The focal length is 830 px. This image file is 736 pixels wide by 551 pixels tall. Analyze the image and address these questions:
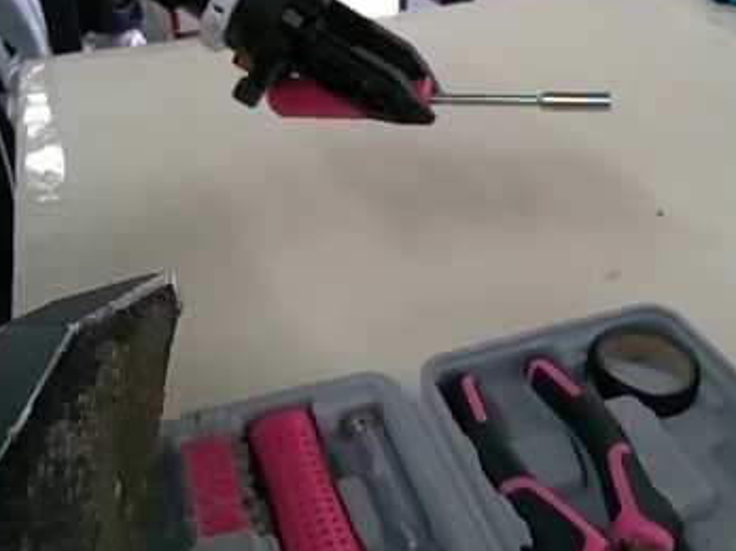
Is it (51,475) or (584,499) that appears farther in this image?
(584,499)

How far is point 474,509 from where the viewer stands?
26.8 centimetres

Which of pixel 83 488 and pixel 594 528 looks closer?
pixel 83 488

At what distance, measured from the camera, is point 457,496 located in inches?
10.68

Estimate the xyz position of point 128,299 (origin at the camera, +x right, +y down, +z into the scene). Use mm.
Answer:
(-25, 2, 85)

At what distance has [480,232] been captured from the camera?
43.1cm

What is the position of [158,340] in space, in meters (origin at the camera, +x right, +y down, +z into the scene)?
(-0.024, 0.007, 0.094)

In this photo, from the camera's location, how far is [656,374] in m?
0.33

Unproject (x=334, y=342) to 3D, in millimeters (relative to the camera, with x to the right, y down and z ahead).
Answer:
(-15, 29, 367)

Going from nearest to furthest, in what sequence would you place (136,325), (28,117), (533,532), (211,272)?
(136,325) < (533,532) < (211,272) < (28,117)

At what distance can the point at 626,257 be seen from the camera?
0.41 metres

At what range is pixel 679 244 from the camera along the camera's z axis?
418 mm

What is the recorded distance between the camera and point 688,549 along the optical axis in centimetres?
26.5

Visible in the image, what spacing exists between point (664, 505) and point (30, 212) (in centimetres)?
38.1

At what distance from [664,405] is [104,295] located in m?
0.27

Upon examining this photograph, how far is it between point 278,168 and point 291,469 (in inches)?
10.08

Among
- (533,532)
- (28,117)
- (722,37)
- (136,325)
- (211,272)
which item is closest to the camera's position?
(136,325)

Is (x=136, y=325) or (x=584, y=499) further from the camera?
(x=584, y=499)

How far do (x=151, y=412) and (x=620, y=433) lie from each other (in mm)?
233

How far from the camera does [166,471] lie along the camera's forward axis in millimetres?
294

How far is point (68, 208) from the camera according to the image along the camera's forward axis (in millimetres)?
485

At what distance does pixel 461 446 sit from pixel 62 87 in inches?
19.06

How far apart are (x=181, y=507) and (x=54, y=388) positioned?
0.23 m
